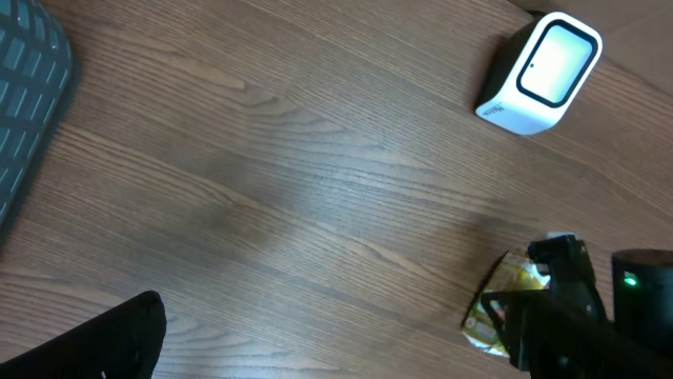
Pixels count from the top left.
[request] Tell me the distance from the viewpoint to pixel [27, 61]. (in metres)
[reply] 0.270 metres
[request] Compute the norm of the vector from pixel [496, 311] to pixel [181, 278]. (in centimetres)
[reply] 36.0 centimetres
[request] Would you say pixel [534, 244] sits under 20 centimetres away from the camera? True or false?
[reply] false
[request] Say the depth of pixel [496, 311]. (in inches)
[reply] 14.8 inches
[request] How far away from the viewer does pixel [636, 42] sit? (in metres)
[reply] 0.500 metres
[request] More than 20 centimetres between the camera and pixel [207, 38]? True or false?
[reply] true
